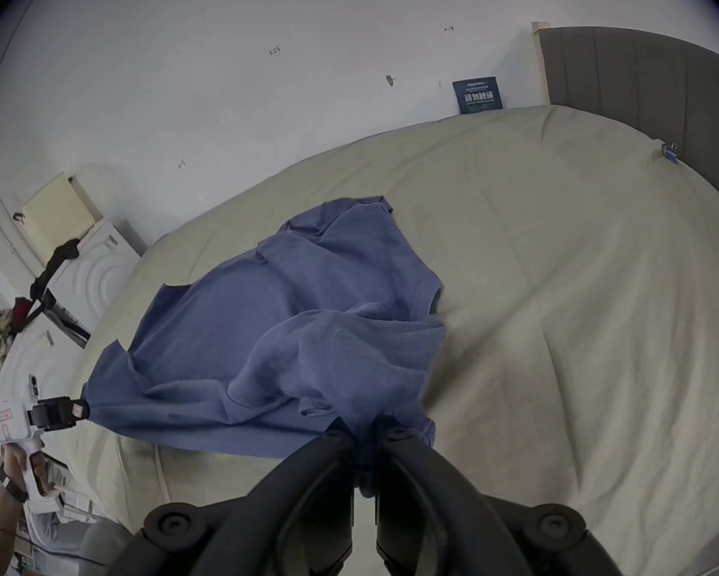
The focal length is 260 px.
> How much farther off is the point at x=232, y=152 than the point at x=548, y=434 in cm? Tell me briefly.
Looks like 82.5 centimeters.
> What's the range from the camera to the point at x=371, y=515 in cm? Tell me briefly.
Depth: 13.8 centimeters.
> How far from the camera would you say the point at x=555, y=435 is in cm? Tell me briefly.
12.9 centimeters from the camera.
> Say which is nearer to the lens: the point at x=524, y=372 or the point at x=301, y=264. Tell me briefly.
The point at x=524, y=372, by the look of it.
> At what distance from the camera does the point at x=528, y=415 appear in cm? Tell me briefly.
Estimated at 14.8 centimeters.
